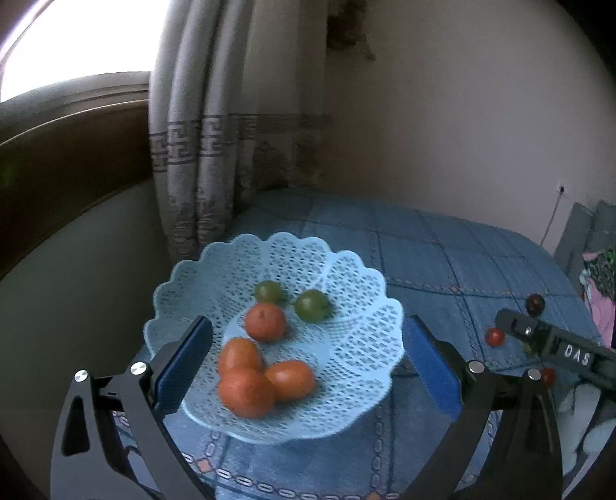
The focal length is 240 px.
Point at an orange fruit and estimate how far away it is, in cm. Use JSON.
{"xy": [264, 322], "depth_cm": 19.6}
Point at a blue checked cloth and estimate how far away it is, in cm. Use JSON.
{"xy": [452, 271], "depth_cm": 33.0}
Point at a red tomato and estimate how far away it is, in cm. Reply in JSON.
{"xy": [495, 337], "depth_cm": 20.4}
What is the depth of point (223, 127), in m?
0.230
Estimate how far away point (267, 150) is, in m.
0.541
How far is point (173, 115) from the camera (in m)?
0.193
